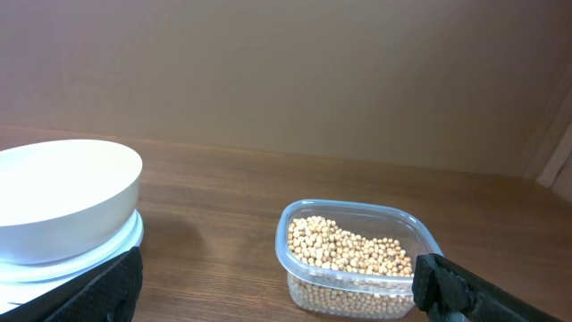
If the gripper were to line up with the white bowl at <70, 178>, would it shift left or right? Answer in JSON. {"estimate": "left"}
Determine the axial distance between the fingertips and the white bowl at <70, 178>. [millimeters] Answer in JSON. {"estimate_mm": 240}
